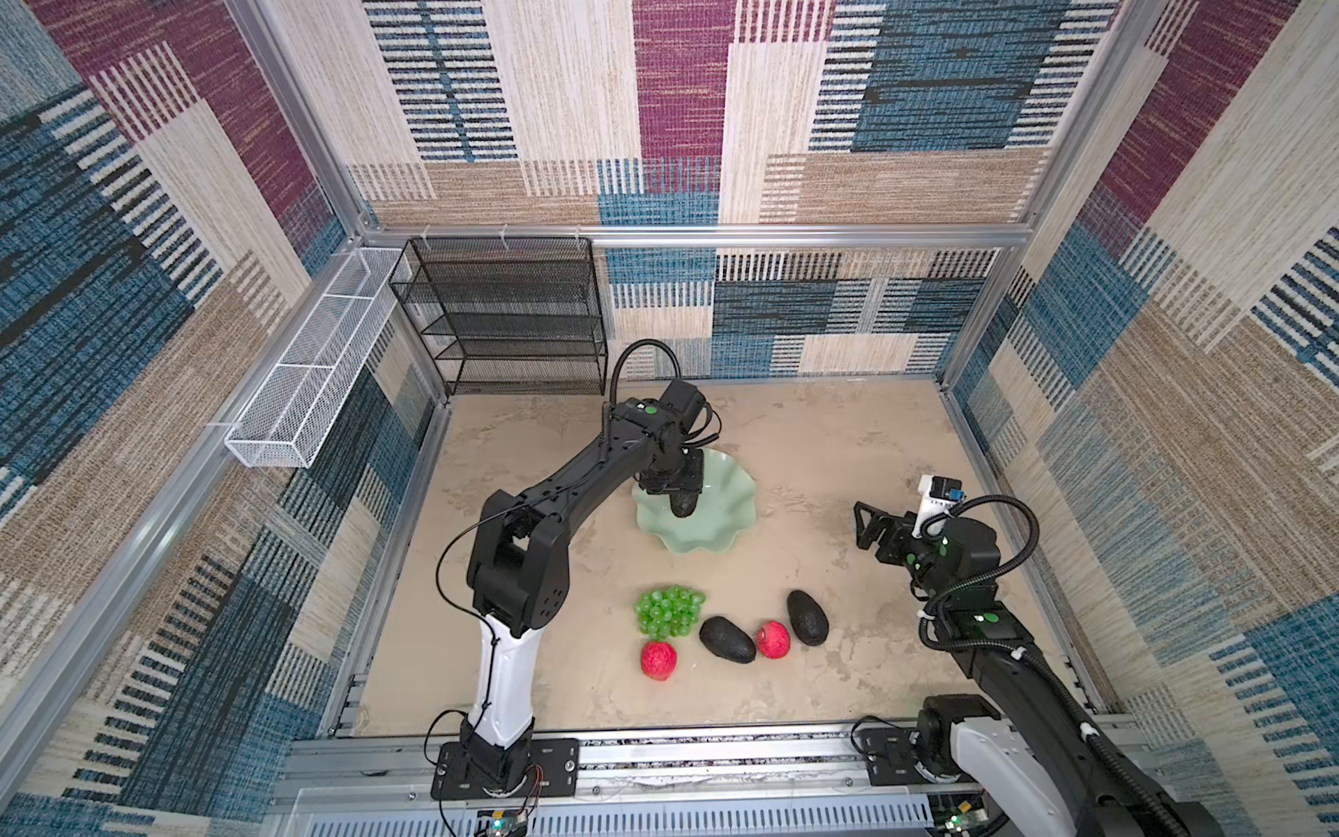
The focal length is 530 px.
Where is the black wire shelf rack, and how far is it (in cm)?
(522, 314), 112.3 cm
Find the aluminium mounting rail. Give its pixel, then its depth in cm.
(796, 762), 76.9 cm
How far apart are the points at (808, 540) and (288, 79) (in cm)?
109.6
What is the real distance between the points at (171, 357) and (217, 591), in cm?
29.0
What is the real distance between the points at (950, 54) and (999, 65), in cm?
8.1
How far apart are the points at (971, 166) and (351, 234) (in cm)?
107.7
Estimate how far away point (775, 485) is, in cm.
105.1
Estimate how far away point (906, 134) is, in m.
0.854
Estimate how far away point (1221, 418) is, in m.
0.640
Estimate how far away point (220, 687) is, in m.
0.661
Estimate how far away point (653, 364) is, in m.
1.231
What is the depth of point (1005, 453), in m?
1.072
